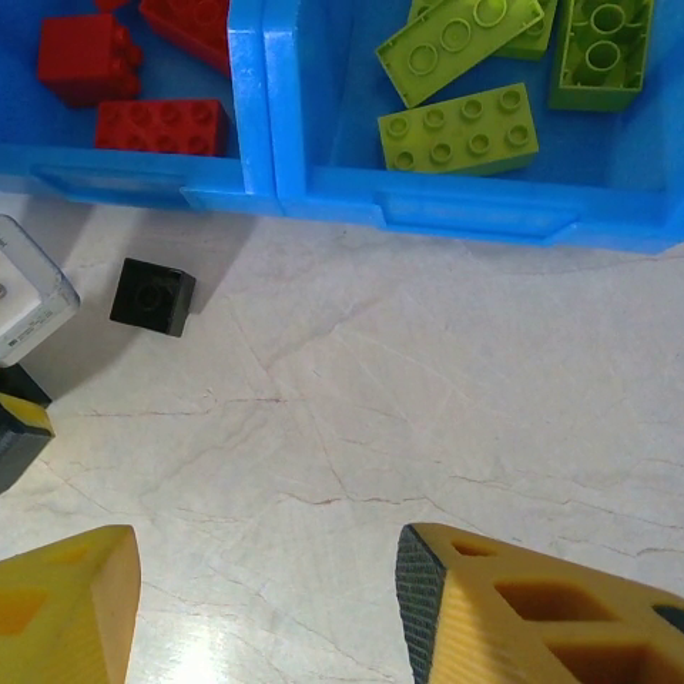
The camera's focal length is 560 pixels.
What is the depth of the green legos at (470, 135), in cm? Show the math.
Real size ≈ 6.4 cm
Endpoints: (385, 156), (533, 121)
Size in pixels = √((533 - 385)² + (156 - 121)²) = 152 px
Depth = focal length × real size / size in pixels = 560 × 6.4 / 152 = 23.6 cm
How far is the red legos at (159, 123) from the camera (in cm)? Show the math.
Real size ≈ 6.5 cm
Endpoints: (98, 120), (226, 128)
Size in pixels = √((226 - 98)² + (128 - 120)²) = 128 px
Depth = focal length × real size / size in pixels = 560 × 6.5 / 128 = 28.4 cm
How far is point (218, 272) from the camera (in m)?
0.287
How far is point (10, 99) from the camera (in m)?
0.268
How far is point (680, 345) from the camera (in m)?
0.242
